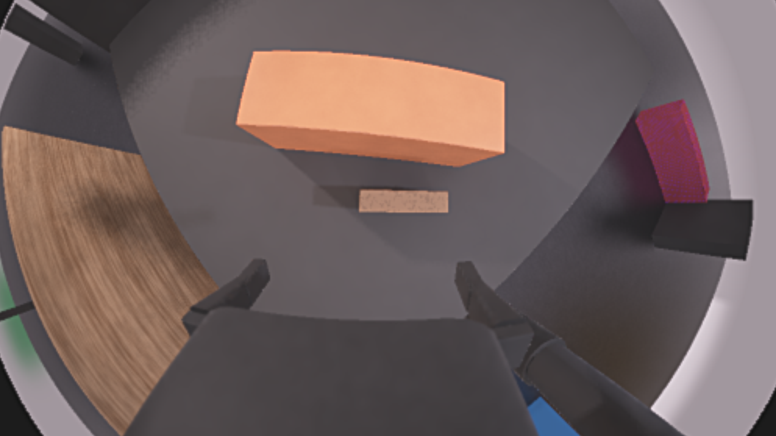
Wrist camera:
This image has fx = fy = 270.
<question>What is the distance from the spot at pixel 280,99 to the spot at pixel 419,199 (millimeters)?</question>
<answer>151 mm</answer>
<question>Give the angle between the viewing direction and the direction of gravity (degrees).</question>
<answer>8 deg</answer>
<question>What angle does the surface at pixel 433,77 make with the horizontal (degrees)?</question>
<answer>0 deg</answer>
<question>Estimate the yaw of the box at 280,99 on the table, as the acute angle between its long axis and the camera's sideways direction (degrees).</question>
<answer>5 deg</answer>
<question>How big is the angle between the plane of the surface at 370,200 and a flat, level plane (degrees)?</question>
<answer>0 deg</answer>
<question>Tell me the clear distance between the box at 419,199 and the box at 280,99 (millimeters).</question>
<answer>33 mm</answer>
